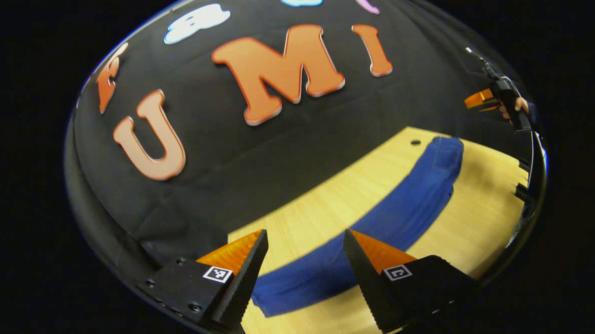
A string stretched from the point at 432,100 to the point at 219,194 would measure 106.0 cm.
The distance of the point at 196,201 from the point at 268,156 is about 33.0 cm.
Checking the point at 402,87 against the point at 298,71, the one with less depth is the point at 298,71.
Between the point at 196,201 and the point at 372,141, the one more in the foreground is the point at 196,201.
